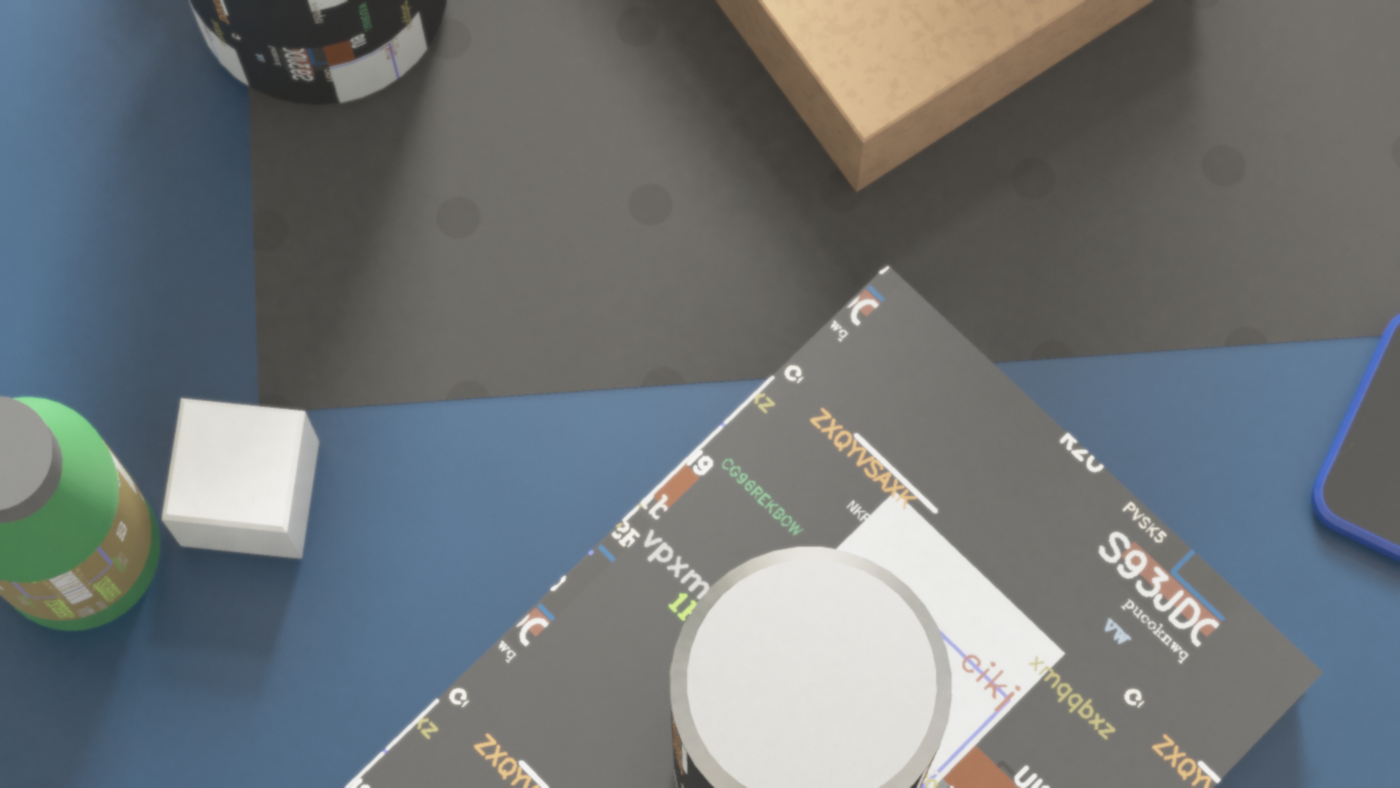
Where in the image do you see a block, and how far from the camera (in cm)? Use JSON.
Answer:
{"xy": [241, 478], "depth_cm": 83.2}

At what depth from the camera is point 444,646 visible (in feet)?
2.80

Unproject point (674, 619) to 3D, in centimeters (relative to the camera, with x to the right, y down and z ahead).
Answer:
(-0.7, 6.2, 82.9)

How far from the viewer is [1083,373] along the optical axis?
0.88m

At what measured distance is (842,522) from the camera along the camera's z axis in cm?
83.7

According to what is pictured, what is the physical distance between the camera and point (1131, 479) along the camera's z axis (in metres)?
0.87

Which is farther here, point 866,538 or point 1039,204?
point 1039,204

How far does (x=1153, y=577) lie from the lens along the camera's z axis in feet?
2.73

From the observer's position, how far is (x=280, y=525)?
2.719 feet

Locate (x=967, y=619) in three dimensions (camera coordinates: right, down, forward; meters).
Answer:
(0.073, 0.062, 0.829)

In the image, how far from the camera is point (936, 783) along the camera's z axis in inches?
32.16

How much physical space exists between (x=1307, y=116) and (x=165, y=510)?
1.160 ft

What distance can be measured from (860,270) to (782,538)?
94 mm

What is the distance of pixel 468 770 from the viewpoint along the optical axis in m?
0.82

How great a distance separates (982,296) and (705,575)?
0.12 meters

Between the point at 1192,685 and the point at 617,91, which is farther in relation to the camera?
the point at 617,91

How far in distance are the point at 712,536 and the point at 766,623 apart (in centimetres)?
13.2
